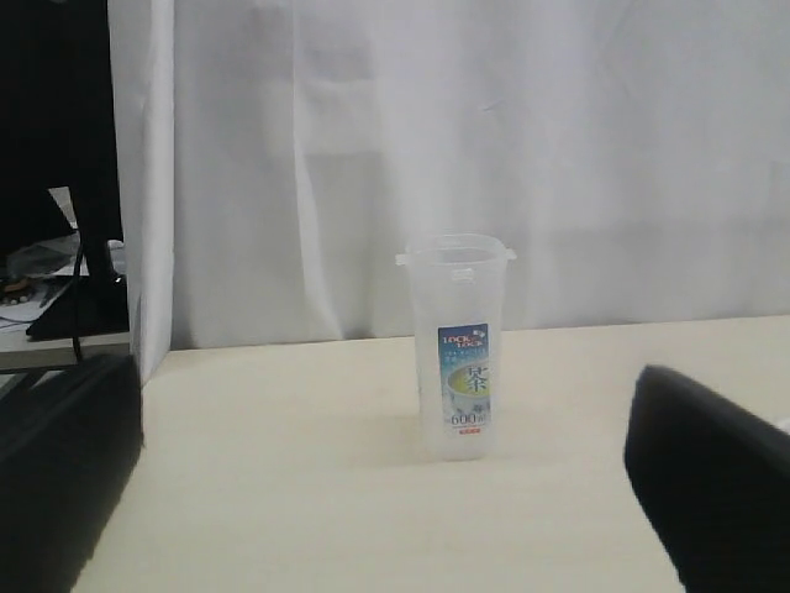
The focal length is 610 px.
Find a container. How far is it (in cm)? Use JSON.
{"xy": [457, 271], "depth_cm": 43.3}
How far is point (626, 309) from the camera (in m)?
0.715
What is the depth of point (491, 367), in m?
0.467
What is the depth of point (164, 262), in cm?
65.2
